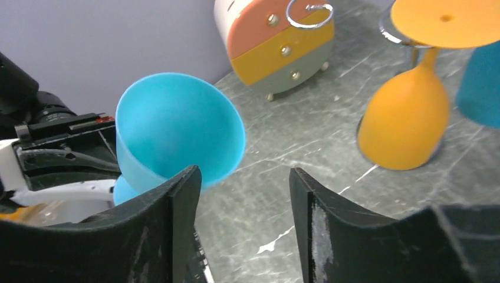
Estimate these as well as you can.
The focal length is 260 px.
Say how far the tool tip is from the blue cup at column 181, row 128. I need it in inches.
It's 3.5 inches.
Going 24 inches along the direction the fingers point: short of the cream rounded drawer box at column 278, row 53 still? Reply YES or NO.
NO.
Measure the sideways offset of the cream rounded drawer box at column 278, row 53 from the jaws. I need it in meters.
0.055 meters right to line up with the cream rounded drawer box at column 278, row 53.
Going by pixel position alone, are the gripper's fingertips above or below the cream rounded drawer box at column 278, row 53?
In the picture, the gripper's fingertips are below the cream rounded drawer box at column 278, row 53.
